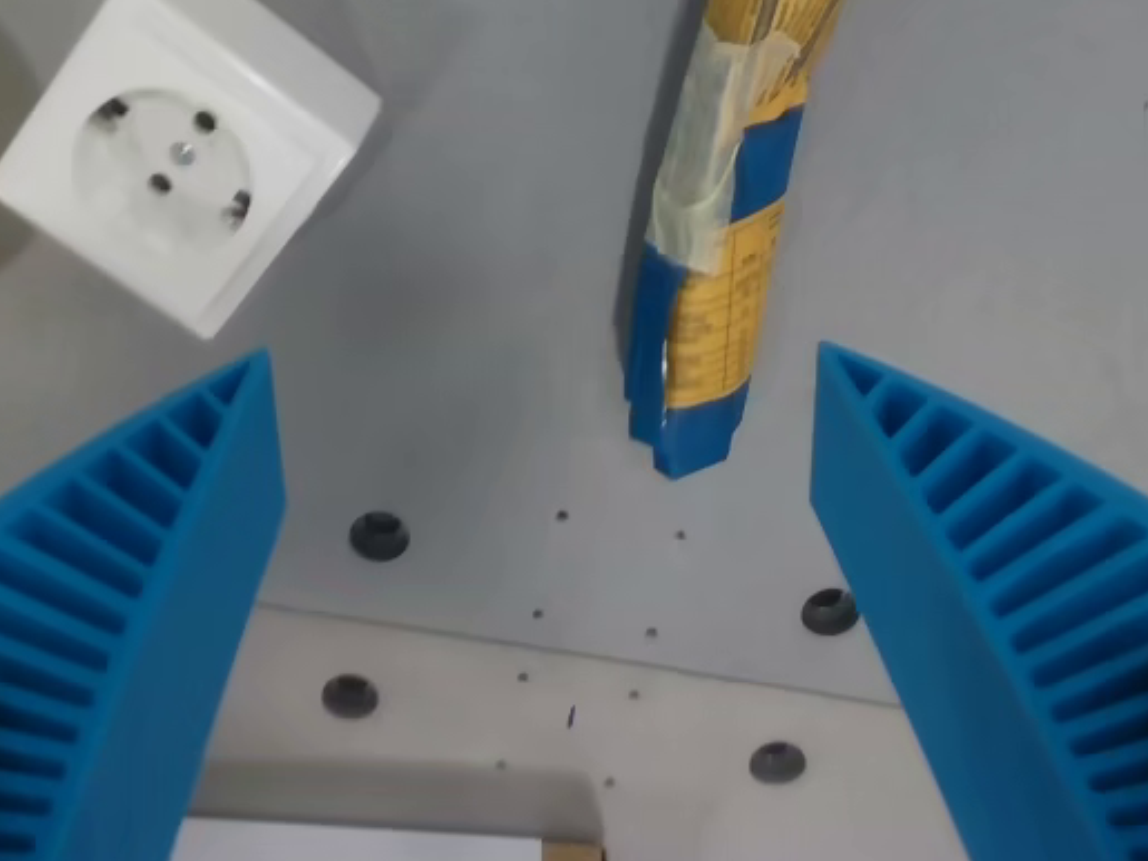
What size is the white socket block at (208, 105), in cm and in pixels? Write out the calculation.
Actual span ≈ 7.4 cm
Opposite edges: (92, 262), (275, 17)
Span in the image = √((275 − 92)² + (262 − 17)²) = 306 px
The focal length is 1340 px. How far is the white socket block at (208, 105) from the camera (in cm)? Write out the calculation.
Distance = focal length × actual span ÷ span in the image = 1340 × 7.4 ÷ 306 = 32.4 cm
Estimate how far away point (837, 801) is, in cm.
45.2
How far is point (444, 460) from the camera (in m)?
0.394
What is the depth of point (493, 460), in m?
0.394
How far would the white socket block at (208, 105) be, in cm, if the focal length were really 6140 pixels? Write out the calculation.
Distance = focal length × actual span ÷ span in the image = 6140 × 7.4 ÷ 306 = 148.5 cm
